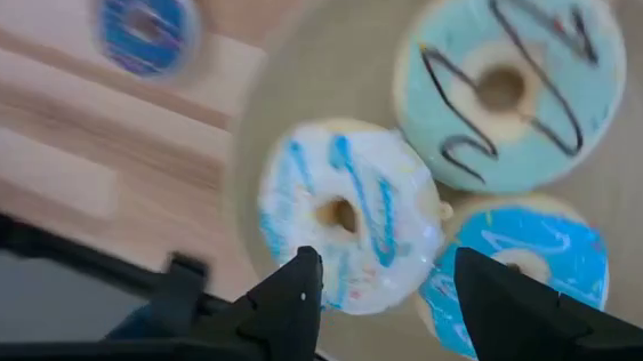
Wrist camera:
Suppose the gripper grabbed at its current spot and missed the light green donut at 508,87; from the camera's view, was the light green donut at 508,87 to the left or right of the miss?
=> right
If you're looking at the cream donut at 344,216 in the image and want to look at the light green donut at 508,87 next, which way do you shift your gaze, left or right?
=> right
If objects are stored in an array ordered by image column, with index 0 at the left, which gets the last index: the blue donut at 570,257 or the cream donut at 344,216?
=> the blue donut
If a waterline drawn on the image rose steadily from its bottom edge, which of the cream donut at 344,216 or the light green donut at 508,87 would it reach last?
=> the light green donut
